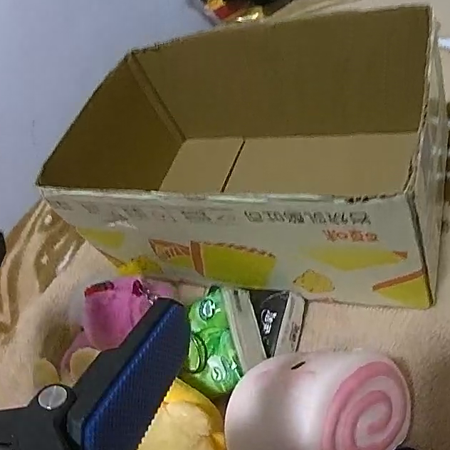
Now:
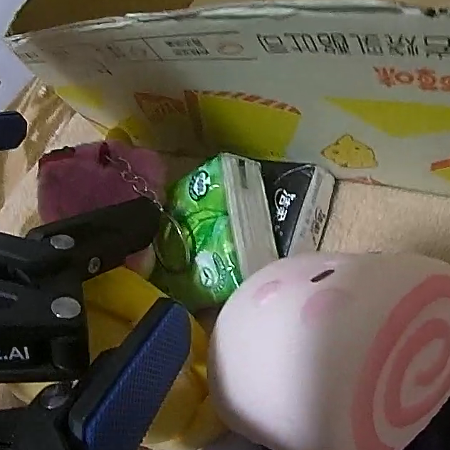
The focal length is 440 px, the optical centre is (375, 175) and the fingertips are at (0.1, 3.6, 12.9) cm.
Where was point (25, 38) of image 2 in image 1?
[59, 191]
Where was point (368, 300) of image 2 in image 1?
[327, 376]
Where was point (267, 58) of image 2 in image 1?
[250, 224]
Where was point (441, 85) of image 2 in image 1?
[366, 238]
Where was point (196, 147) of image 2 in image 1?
[197, 278]
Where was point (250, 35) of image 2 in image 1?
[240, 211]
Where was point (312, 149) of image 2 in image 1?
[286, 279]
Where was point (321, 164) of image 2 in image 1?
[293, 290]
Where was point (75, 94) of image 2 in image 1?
[98, 235]
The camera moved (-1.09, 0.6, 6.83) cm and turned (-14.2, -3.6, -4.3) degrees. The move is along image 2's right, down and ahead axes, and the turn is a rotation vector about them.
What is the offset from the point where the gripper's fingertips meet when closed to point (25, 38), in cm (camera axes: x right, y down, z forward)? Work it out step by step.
Match in image 1: (59, 191)
Lens distortion: too large to triangulate
Depth: about 14.4 cm
Right of the camera: about -15.7 cm
Down from the camera: about -6.2 cm
Offset = (right, down, depth) - fingertips = (-15.7, -6.2, 14.4) - (0.1, 3.6, 12.9) = (-15.8, -9.8, 1.5) cm
Is that point where the fingertips would close? no
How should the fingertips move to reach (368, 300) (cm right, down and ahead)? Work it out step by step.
Match in image 1: (327, 376)
Lens distortion: too large to triangulate
Depth: about 10.3 cm
Right of the camera = (x - centre x) * depth / focal length = (368 - 375) * 10.3 / 440 = -0.2 cm
Down from the camera = (y - centre y) * depth / focal length = (300 - 175) * 10.3 / 440 = 2.9 cm
Offset = (right, down, depth) - fingertips = (-0.2, 2.9, 10.3) - (0.1, 3.6, 12.9) = (-0.3, -0.7, -2.6) cm
Is that point where the fingertips would close? maybe
